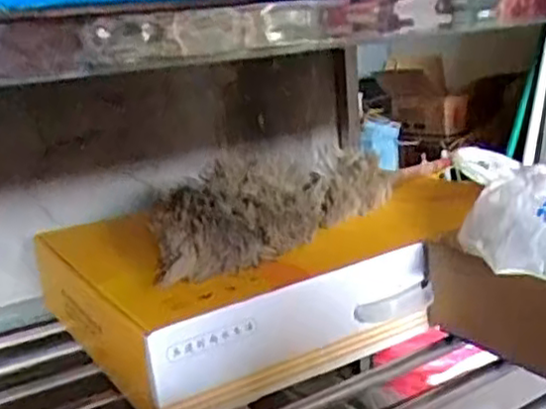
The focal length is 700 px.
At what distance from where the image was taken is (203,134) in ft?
3.852

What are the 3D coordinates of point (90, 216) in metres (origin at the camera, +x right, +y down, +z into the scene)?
(-0.278, 0.018, 1.073)

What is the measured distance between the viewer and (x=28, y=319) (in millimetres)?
1017

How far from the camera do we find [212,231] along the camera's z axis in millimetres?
727

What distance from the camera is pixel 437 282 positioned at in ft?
2.597

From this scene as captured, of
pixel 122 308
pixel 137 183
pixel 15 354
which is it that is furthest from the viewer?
pixel 137 183

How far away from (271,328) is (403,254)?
0.621 feet

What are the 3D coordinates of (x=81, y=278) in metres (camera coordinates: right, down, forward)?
(-0.217, 0.084, 0.799)

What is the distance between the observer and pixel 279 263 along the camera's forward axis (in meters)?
0.773

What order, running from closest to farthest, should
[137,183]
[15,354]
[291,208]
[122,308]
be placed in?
[122,308] < [291,208] < [15,354] < [137,183]

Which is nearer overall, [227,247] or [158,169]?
[227,247]

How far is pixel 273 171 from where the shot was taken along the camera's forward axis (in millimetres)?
813

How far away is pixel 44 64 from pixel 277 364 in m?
0.509

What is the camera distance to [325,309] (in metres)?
0.754

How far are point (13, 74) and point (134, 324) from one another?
1.396 ft

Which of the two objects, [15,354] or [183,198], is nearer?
[183,198]

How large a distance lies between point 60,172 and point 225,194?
15.47 inches

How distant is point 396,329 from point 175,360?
27.5cm

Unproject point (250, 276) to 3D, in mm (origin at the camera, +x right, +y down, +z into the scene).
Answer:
(-24, 77, 751)

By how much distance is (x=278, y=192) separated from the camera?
2.579ft

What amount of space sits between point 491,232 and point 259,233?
0.796 feet

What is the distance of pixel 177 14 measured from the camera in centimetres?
29.9

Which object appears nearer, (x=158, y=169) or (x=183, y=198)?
(x=183, y=198)
